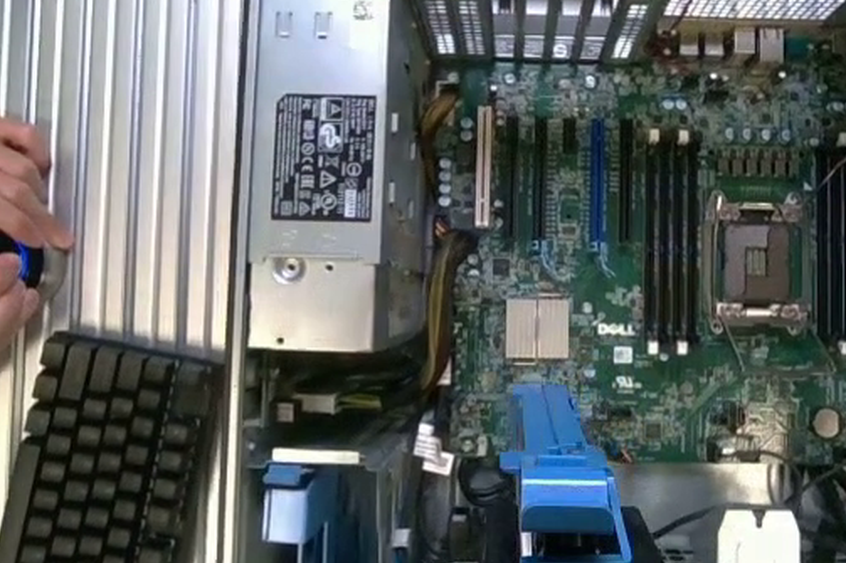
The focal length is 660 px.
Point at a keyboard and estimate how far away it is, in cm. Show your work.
Position in the image: (83, 510)
Opposite edges: (10, 494), (179, 534)
Span in the image = √((179 - 10)² + (534 - 494)²) = 174 px
Actual span ≈ 12.1 cm
Distance = focal length · actual span / span in the image = 660 · 12.1 / 174 = 45.9 cm
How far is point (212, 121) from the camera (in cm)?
50.1
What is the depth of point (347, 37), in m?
0.335
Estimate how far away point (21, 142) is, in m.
0.484
